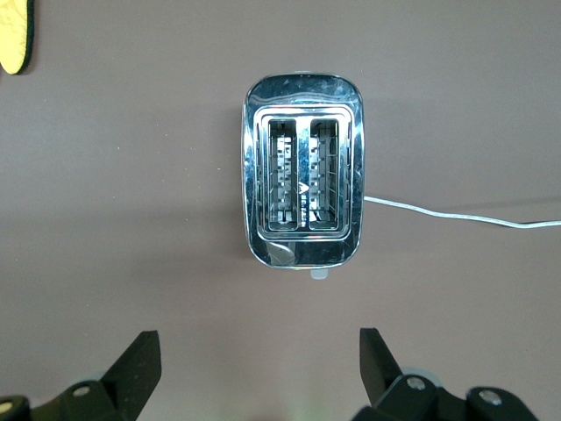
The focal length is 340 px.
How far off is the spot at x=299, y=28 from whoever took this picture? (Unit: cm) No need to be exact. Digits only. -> 56
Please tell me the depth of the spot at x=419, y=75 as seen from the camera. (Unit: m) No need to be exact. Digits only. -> 0.58
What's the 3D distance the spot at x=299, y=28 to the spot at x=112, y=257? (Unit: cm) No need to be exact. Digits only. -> 52
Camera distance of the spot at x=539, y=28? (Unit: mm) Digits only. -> 563
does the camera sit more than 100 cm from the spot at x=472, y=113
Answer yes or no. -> No
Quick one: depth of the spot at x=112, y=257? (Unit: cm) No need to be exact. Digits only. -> 63
